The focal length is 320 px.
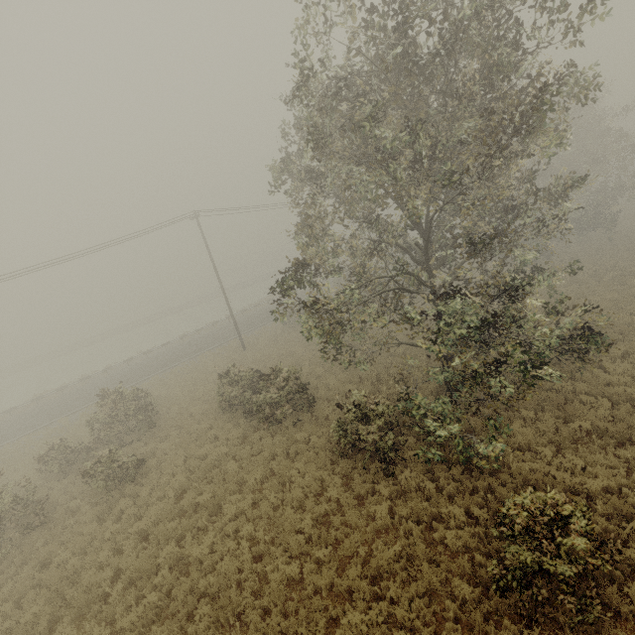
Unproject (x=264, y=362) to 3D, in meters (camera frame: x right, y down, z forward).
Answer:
(-4.00, 3.40, 23.94)

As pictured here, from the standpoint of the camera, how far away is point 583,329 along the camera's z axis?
10.6 m

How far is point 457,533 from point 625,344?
11780 millimetres

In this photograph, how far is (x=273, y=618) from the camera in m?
7.65

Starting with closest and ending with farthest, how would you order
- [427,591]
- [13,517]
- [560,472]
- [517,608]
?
[517,608], [427,591], [560,472], [13,517]

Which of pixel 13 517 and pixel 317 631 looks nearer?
pixel 317 631

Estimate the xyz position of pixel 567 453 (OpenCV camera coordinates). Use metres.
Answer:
(7.53, 4.12, 9.58)

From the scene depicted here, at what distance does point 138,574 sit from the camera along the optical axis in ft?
32.7

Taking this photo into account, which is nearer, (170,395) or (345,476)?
(345,476)

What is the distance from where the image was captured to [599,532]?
25.6 feet

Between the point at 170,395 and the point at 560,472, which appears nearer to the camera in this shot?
the point at 560,472

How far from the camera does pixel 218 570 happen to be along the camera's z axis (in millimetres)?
9555

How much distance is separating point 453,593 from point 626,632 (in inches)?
123

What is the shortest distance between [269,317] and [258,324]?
191cm

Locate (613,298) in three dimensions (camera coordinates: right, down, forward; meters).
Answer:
(17.05, -1.11, 18.28)

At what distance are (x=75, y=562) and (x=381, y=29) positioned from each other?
18742 mm

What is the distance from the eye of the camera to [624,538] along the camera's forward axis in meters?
7.66

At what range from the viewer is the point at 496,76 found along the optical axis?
734 cm

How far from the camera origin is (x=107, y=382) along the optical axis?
30156 millimetres

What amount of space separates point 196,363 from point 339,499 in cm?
2183

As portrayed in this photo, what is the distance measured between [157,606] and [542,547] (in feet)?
33.5

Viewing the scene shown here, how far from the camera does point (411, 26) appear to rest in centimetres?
648

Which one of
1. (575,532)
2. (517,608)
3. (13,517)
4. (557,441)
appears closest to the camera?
(575,532)
